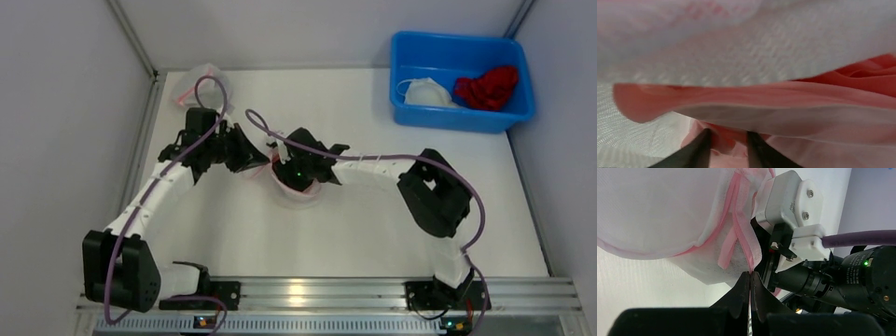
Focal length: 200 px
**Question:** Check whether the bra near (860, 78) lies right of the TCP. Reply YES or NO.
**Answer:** YES

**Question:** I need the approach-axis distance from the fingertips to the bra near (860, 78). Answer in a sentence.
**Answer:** Moving straight along its axis, the tool tip reaches the level of the bra near (860, 78) after 0.017m.

